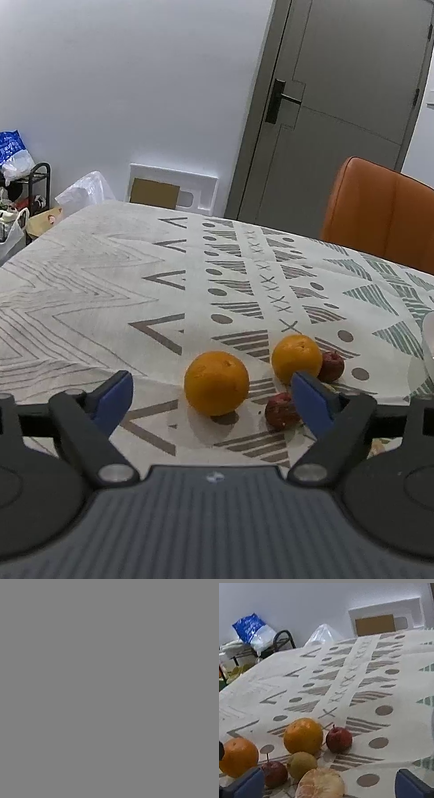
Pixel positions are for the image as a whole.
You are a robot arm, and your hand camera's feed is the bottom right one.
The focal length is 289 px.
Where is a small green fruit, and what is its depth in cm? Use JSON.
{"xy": [302, 764], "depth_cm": 24.3}
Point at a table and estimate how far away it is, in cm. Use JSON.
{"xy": [398, 665], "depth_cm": 38.3}
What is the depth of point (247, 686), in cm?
50.7
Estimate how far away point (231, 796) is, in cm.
9.7
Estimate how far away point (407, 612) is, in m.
1.598
